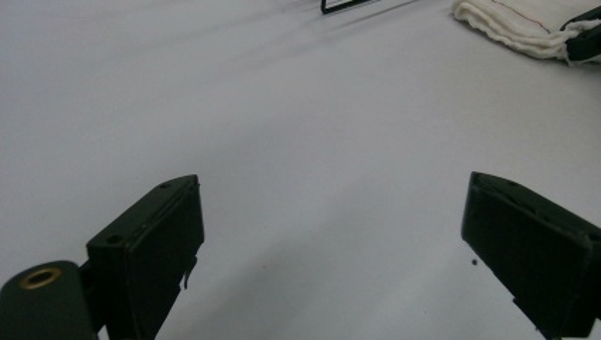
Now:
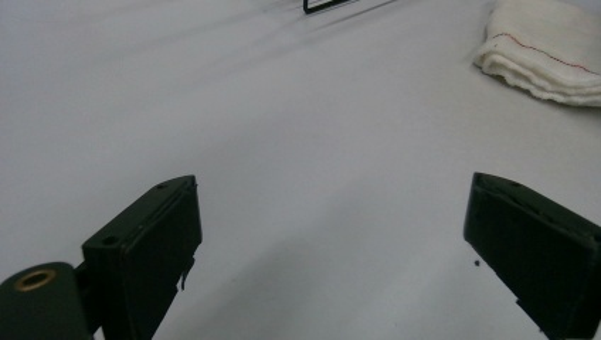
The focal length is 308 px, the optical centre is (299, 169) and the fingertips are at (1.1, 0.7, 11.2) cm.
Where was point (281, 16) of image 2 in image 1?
[298, 16]
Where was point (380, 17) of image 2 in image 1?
[396, 18]
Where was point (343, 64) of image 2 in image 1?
[361, 62]
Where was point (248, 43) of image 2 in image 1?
[267, 41]
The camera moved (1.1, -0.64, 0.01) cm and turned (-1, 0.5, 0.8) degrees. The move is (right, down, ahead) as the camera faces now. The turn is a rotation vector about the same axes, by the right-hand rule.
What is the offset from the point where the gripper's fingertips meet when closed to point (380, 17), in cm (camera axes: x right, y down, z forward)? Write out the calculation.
In image 1: (396, 18)
Lens distortion: small
Without the rotation = (396, 18) rotated by (1, -0.5, -0.8) degrees = (392, 10)
Disparity in x = 392 - 380 = 12 px
Pixels from centre = 392 - 299 = 93 px
Depth = (focal length * move right - pixels from centre * move ahead) / disparity = (308 * 1.1 - 93 * 0.01) / 12 = (338.8 - 0.93) / 12 = 337.87 / 12 = 28.2 cm
Right of the camera = (x - centre x) * depth / focal length = (380 - 299) * 28.2 / 308 = 7.4 cm
Down from the camera = (y - centre y) * depth / focal length = (17 - 169) * 28.2 / 308 = -13.9 cm
From the fingertips = (right, down, depth) - fingertips = (7.4, -13.9, 28.2) - (1.1, 0.7, 11.2) = (6.3, -14.6, 17.0) cm
Between the fingers? no
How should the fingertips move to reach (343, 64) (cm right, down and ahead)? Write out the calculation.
In image 1: (361, 62)
Lens distortion: small
Without the rotation = (361, 62) rotated by (1, -0.5, -0.8) degrees = (357, 55)
Disparity in x = 357 - 343 = 14 px
Pixels from centre = 357 - 299 = 58 px
Depth = (focal length * move right - pixels from centre * move ahead) / disparity = (308 * 1.1 - 58 * 0.01) / 14 = (338.8 - 0.58) / 14 = 338.22 / 14 = 24.2 cm
Right of the camera = (x - centre x) * depth / focal length = (343 - 299) * 24.2 / 308 = 3.5 cm
Down from the camera = (y - centre y) * depth / focal length = (64 - 169) * 24.2 / 308 = -8.2 cm
From the fingertips = (right, down, depth) - fingertips = (3.5, -8.2, 24.2) - (1.1, 0.7, 11.2) = (2.4, -8.9, 13.0) cm
Between the fingers? no
